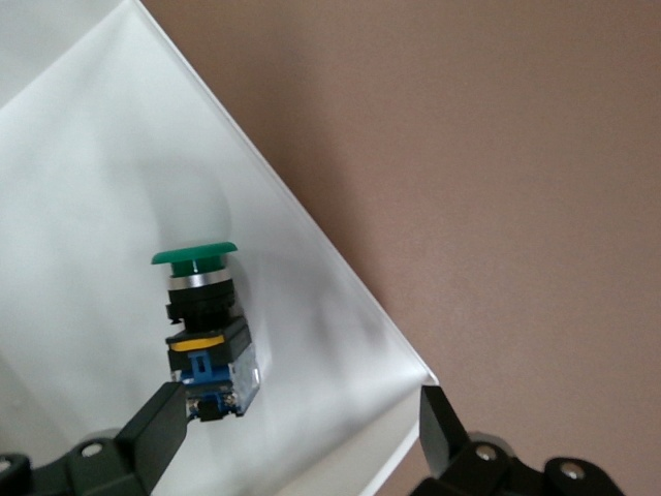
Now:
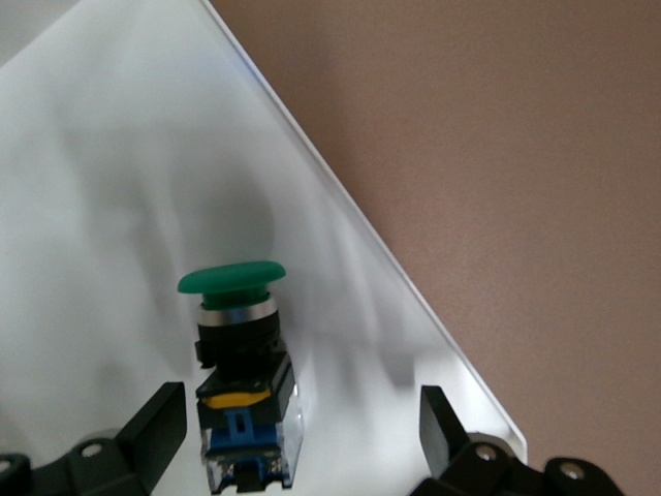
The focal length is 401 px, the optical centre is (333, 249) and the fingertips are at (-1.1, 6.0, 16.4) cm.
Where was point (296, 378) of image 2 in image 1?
[252, 338]
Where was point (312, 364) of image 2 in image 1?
[265, 326]
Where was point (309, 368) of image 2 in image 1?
[263, 330]
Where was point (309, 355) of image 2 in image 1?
[262, 319]
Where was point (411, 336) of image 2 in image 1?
[351, 307]
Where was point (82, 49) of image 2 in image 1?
[69, 83]
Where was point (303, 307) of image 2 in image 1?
[256, 279]
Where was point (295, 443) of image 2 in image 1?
[249, 386]
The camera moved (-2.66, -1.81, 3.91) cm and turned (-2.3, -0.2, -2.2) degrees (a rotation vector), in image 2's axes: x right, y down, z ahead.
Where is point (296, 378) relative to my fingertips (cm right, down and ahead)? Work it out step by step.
Match in image 1: (252, 338)
Lens distortion: small
Without the rotation = (252, 338) rotated by (2.3, 0.2, 2.2) degrees = (251, 318)
Shift in y = 318 − 378 = -60 px
Pixels from centre = 318 − 249 = 69 px
Depth = (focal length × move down − pixels from centre × move ahead) / shift = (401 × (-1.81) − 69 × 3.91) / (-60) = (-725.81 − 269.79) / (-60) = -995.6 / (-60) = 16.6 cm
Right of the camera = (x − centre x) × depth / focal length = (296 − 333) × 16.6 / 401 = -1.5 cm
Down from the camera = (y − centre y) × depth / focal length = (378 − 249) × 16.6 / 401 = 5.3 cm
Offset = (right, down, depth) − fingertips = (-1.5, 5.3, 16.6) − (-1.1, 6.0, 16.4) = (-0.4, -0.7, 0.2) cm
Between the fingers? yes
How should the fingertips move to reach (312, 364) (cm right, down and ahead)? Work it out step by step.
Match in image 1: (265, 326)
Lens distortion: small
Without the rotation = (265, 326) rotated by (2.3, 0.2, 2.2) degrees = (264, 307)
Shift in y = 307 − 364 = -57 px
Pixels from centre = 307 − 249 = 58 px
Depth = (focal length × move down − pixels from centre × move ahead) / shift = (401 × (-1.81) − 58 × 3.91) / (-57) = (-725.81 − 226.78) / (-57) = -952.59 / (-57) = 16.7 cm
Right of the camera = (x − centre x) × depth / focal length = (312 − 333) × 16.7 / 401 = -0.9 cm
Down from the camera = (y − centre y) × depth / focal length = (364 − 249) × 16.7 / 401 = 4.8 cm
Offset = (right, down, depth) − fingertips = (-0.9, 4.8, 16.7) − (-1.1, 6.0, 16.4) = (0.2, -1.2, 0.3) cm
Between the fingers? maybe
